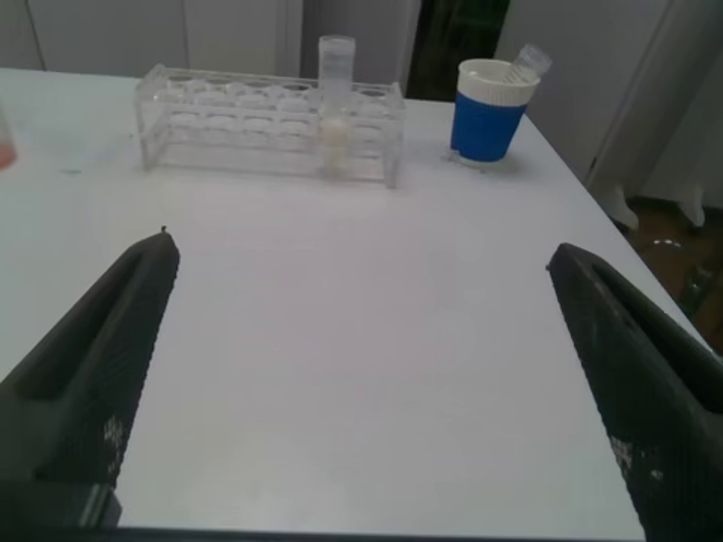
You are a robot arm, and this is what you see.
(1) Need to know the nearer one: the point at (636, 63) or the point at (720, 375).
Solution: The point at (720, 375)
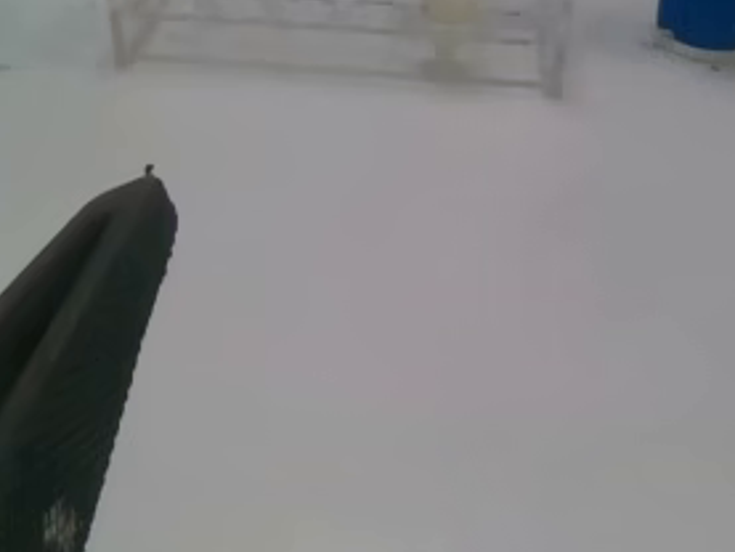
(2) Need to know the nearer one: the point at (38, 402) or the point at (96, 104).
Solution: The point at (38, 402)
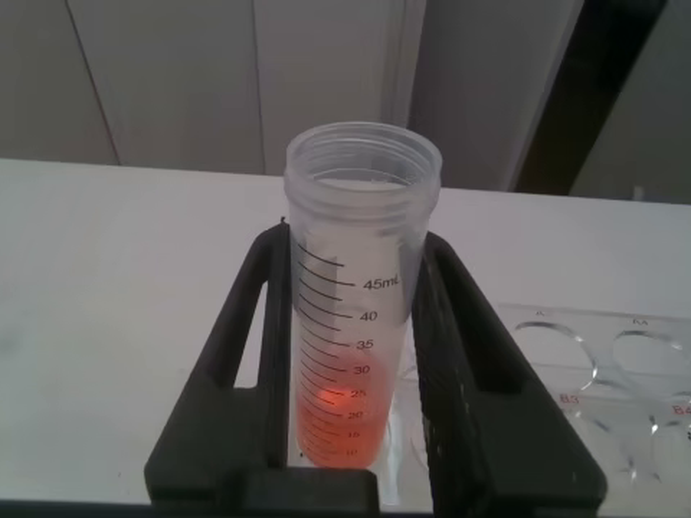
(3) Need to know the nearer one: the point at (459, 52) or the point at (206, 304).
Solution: The point at (206, 304)
